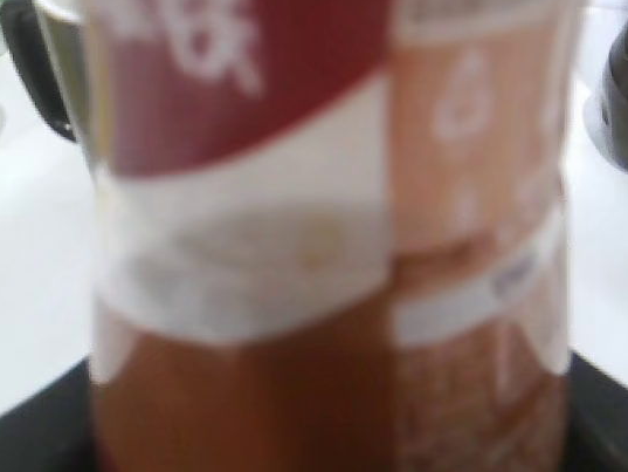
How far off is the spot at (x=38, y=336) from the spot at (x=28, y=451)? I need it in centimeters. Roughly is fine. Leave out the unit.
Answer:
10
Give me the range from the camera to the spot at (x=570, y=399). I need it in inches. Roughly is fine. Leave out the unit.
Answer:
3
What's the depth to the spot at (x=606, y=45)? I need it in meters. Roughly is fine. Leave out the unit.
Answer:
0.25
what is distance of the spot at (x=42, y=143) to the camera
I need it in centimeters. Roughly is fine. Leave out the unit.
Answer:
23
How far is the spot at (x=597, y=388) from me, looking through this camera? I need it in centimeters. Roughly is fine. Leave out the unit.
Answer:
8
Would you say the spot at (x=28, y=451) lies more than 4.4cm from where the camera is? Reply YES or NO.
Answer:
YES
